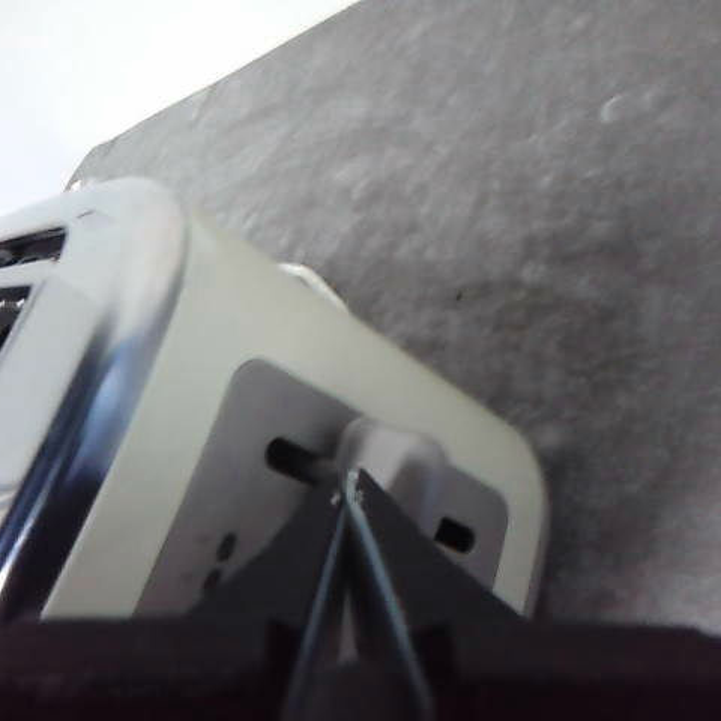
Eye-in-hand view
the button at column 382, row 452 fingertip range (inches) = 1.2
end effector lateral offset to the toaster at column 308, row 377 (inches; positive means right) = -0.4
fingertip plane to the toaster at column 308, row 377 (inches) = 1.7
